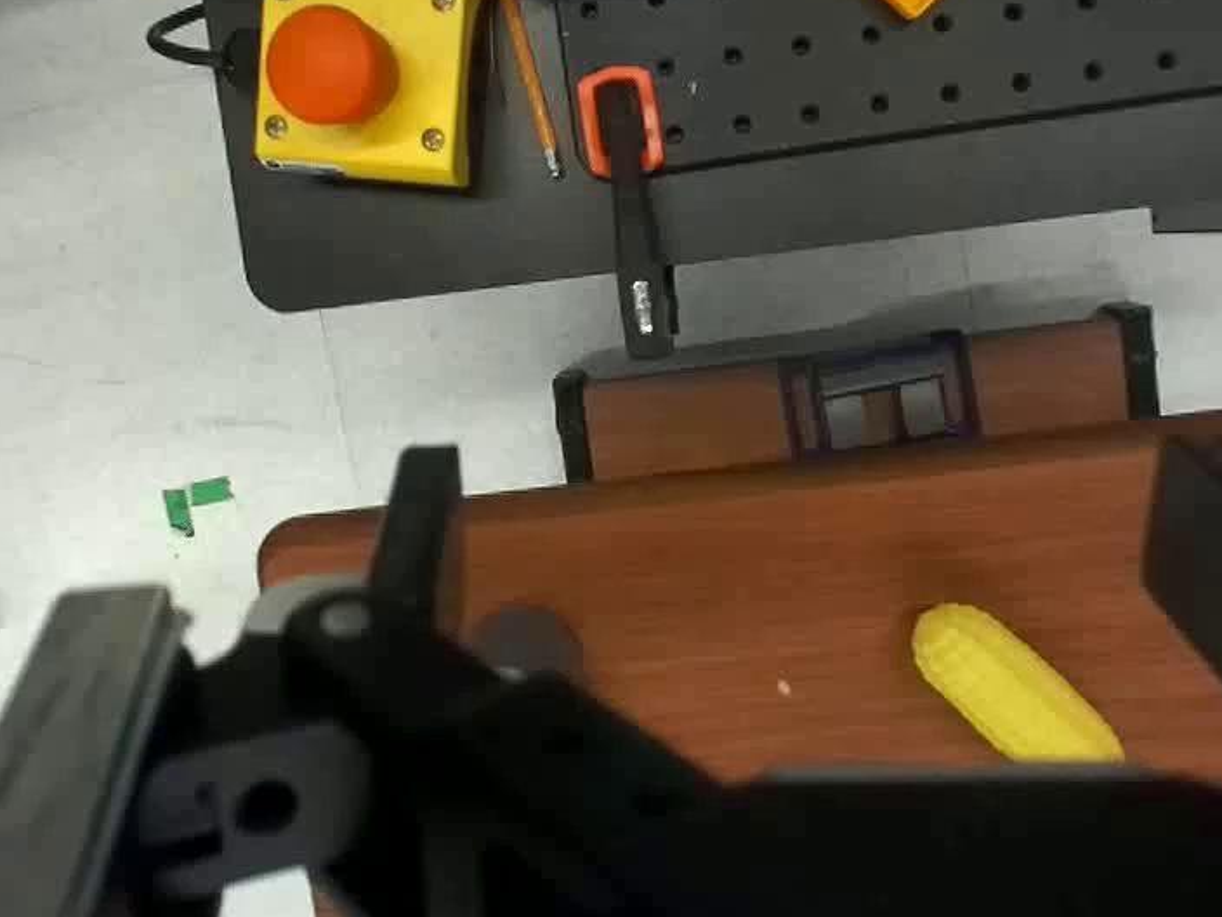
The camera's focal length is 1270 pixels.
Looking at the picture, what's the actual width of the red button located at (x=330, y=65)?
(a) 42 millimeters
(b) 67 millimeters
a
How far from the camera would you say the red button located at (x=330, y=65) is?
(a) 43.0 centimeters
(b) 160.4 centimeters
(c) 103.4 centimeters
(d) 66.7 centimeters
a
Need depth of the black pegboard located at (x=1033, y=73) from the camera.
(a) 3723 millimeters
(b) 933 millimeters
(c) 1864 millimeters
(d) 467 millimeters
d
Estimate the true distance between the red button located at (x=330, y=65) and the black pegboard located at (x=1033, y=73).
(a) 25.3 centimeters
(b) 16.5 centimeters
a
